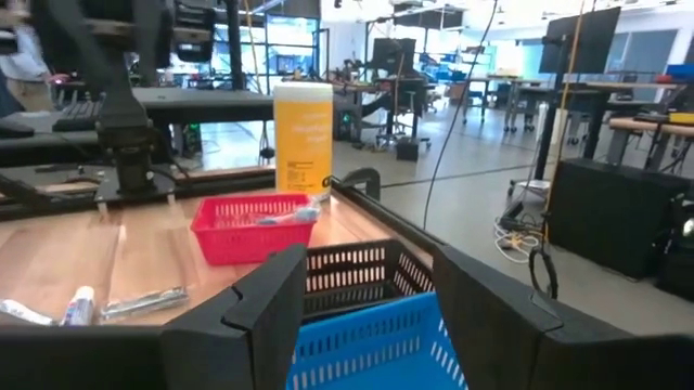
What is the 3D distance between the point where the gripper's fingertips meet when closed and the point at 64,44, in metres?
0.302

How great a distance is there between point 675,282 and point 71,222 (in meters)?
2.546

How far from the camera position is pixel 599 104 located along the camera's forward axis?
7.860ft

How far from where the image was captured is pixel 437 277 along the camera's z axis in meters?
0.104

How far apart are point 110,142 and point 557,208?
2.361 metres

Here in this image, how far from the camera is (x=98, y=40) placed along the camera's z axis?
0.974ft

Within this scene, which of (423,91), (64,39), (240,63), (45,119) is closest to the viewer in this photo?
(64,39)

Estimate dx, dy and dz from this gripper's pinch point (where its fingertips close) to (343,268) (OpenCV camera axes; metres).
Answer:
(-0.012, 0.060, 0.287)

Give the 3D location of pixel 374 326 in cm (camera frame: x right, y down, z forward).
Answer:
(2.4, 10.3, 28.3)

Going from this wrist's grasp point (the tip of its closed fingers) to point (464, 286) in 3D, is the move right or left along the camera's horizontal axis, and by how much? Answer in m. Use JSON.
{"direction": "right", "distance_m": 0.019}

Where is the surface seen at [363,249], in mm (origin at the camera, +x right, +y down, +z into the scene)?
(22, 59, 404)

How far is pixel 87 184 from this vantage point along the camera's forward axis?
657 mm

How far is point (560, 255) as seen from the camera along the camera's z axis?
215.5 cm

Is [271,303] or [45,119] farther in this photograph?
[45,119]

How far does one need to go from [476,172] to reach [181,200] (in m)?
3.567

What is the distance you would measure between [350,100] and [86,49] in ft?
13.825

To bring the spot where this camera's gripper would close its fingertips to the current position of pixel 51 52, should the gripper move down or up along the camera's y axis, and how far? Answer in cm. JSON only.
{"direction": "up", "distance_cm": 13.0}

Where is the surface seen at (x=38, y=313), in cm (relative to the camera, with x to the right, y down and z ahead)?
(-30.4, 11.5, 34.8)

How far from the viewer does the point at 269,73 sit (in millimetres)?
4320

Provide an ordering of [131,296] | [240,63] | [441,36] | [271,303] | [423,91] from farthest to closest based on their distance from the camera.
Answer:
[441,36] > [423,91] > [240,63] > [131,296] > [271,303]

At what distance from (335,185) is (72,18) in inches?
20.06

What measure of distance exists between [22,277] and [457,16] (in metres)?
5.099

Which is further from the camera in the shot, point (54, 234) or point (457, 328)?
point (54, 234)

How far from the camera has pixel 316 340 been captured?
0.854ft

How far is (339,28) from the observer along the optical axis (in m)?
4.488

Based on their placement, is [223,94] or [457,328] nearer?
[457,328]

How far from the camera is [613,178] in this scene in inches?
75.80
